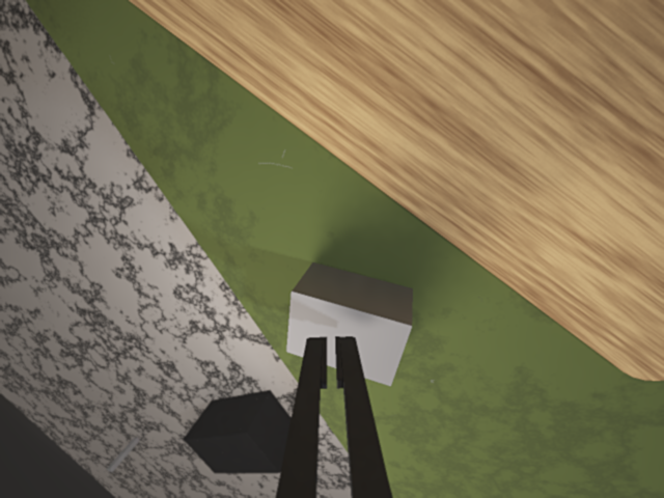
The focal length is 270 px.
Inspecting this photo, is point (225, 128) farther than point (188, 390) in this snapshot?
No

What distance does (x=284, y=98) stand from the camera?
121 mm

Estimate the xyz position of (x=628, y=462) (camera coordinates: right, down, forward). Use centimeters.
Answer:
(16.7, 12.1, 15.5)

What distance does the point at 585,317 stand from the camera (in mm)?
125

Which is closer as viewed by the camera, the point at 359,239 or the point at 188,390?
the point at 359,239

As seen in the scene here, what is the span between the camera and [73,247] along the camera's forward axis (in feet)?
4.764

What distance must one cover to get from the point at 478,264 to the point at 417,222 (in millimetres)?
36

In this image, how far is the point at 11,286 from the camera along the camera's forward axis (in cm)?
180.0

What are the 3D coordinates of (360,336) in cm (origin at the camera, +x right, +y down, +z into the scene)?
(1.4, 4.2, 13.0)

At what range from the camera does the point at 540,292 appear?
126 millimetres

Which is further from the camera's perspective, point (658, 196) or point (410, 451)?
point (410, 451)

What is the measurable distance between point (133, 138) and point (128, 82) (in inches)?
1.10

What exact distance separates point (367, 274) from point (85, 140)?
1.505 metres

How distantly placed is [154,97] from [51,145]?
5.230 feet

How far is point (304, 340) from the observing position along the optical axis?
14.1 centimetres

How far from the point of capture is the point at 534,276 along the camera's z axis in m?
0.124

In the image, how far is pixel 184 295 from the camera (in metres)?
1.369
